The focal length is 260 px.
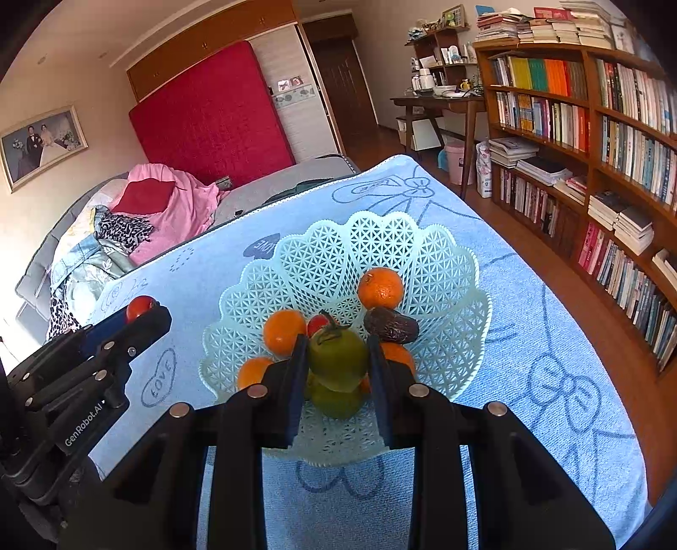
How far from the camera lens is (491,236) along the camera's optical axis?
0.252 metres

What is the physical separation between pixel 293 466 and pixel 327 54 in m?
5.688

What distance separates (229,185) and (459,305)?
10.126ft

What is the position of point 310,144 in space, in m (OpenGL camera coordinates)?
(-0.313, 1.667, -2.963)

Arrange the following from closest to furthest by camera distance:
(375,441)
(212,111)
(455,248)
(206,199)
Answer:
(375,441)
(455,248)
(206,199)
(212,111)

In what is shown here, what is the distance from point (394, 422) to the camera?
6.7 centimetres

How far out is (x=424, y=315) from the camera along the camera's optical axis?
0.638 feet

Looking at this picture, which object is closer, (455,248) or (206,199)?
(455,248)

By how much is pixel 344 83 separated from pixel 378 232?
5.423 metres

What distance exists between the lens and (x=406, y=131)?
92.24 inches

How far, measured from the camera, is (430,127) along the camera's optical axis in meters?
2.258

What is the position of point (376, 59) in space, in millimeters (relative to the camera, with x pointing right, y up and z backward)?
(655, 3489, -3027)

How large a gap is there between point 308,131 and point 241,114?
2.870 feet

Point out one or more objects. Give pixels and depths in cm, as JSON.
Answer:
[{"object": "green fruit", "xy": [338, 356], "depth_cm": 10.4}, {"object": "pale green basket", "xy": [383, 237], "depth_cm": 23.7}, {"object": "oranges", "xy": [379, 287], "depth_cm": 20.2}, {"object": "dark avocado", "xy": [392, 324], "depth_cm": 16.9}]

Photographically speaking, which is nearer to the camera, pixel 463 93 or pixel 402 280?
pixel 402 280

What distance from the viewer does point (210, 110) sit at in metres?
2.265

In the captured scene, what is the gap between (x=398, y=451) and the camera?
0.134 m

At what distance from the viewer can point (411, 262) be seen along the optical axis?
219mm
